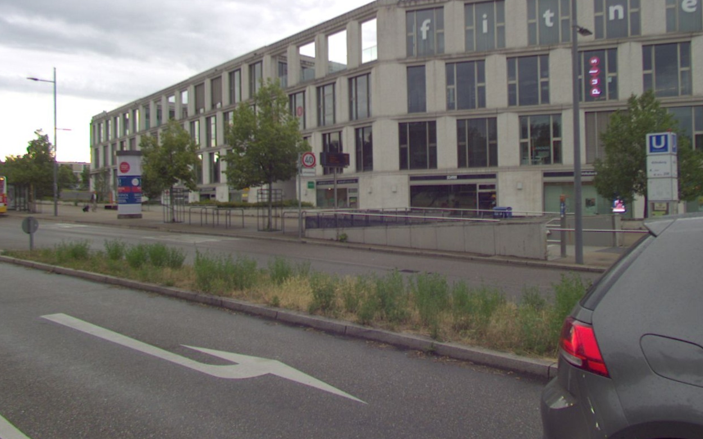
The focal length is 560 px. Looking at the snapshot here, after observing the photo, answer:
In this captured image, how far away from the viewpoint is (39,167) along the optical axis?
148 feet

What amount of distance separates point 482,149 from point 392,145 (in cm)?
640

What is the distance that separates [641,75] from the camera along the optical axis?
34805mm

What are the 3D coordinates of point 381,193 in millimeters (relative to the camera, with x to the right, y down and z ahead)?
(2222, -1882, 40471)

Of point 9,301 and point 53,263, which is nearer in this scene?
point 9,301

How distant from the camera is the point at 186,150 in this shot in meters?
30.6

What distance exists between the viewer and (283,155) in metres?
25.0

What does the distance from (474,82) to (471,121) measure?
2638mm

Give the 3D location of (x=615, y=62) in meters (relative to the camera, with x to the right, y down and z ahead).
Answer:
(17.14, -9.89, 35.44)

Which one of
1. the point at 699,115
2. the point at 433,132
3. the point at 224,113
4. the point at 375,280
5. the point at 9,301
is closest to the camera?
the point at 9,301

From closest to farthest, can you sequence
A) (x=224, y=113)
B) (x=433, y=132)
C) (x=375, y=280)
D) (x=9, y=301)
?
(x=9, y=301)
(x=375, y=280)
(x=433, y=132)
(x=224, y=113)

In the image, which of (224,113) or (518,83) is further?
(224,113)

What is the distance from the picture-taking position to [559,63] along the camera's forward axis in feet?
119

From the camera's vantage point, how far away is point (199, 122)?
63.6m

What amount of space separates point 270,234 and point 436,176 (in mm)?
17955

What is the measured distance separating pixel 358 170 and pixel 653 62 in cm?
2134

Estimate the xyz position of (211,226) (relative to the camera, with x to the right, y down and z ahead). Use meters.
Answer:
(-7.26, 0.32, 29.51)

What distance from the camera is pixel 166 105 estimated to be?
235 ft

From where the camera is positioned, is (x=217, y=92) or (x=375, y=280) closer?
(x=375, y=280)

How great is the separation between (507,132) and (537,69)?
179 inches

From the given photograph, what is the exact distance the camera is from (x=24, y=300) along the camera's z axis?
832 centimetres

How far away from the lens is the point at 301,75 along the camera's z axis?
52704 millimetres

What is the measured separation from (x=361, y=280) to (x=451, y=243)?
5.95 meters
